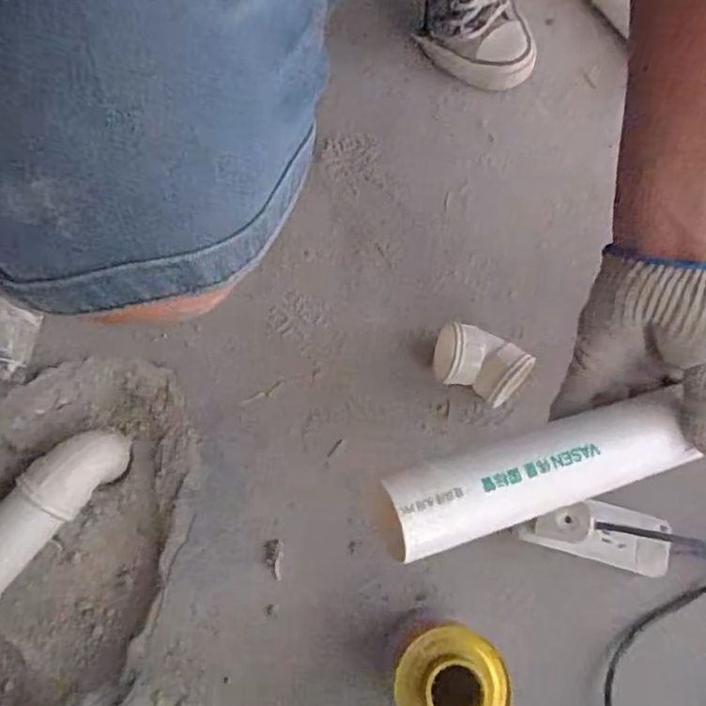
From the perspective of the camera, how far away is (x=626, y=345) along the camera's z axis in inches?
14.38

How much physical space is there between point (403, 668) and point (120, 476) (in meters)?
0.305

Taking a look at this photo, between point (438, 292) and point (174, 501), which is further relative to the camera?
point (438, 292)

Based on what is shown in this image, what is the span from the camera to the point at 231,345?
0.570 meters

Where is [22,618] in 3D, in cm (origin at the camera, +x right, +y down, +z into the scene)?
(-28.1, 22.6, 51.1)

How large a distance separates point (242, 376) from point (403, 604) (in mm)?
248

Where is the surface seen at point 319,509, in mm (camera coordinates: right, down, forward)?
(-29, 139, 531)

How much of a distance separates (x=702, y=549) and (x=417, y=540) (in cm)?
32.4

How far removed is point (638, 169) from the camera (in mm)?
336

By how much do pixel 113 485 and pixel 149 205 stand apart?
417 millimetres

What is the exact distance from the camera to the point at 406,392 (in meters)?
0.562

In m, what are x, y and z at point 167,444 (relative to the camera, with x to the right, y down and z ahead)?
(-0.170, 0.084, 0.551)

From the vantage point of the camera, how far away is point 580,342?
0.381m

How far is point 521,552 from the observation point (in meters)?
0.511

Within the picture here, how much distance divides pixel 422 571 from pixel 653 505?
0.670 feet

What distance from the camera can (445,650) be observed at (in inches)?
15.92

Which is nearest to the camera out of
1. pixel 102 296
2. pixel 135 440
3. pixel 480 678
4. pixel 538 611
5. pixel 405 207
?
pixel 102 296

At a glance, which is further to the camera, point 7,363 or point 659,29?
point 7,363

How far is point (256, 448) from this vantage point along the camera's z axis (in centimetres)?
54.6

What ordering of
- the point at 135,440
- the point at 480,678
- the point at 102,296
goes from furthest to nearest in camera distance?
the point at 135,440 > the point at 480,678 > the point at 102,296

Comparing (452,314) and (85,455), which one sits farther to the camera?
(452,314)

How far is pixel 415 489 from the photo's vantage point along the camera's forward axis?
313 mm

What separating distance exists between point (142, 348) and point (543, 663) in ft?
1.479
